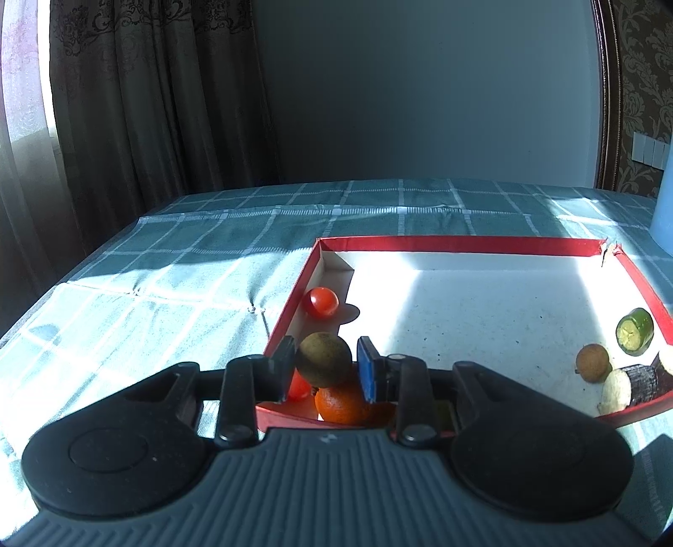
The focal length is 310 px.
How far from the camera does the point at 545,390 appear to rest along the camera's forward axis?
0.16m

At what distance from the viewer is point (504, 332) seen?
0.21 metres

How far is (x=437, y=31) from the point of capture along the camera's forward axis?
769 mm

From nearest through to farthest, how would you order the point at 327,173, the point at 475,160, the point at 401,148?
the point at 475,160, the point at 401,148, the point at 327,173

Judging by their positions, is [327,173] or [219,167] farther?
[327,173]

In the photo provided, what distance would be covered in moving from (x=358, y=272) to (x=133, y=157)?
0.78 meters

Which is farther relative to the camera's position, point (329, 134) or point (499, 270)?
point (329, 134)

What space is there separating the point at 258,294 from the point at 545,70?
1065 mm

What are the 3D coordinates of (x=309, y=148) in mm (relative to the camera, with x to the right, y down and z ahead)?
(-75, -474, 1195)

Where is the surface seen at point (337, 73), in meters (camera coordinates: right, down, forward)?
(0.035, -0.706, 0.991)

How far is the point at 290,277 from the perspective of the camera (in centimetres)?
31.2

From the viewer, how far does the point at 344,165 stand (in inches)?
46.25

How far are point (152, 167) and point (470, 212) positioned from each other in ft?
2.63

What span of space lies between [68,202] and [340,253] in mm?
707

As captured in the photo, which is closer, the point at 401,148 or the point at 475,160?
the point at 475,160

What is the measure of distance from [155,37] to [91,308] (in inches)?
33.66

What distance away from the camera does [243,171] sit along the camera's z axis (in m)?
1.16

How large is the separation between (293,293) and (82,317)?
0.27 metres

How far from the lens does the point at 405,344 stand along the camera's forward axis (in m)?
0.22

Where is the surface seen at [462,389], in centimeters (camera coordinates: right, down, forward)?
(3.7, 3.4, 7.8)

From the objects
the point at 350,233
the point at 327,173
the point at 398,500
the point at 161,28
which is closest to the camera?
the point at 398,500

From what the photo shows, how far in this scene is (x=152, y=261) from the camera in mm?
378

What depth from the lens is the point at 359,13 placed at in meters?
0.83
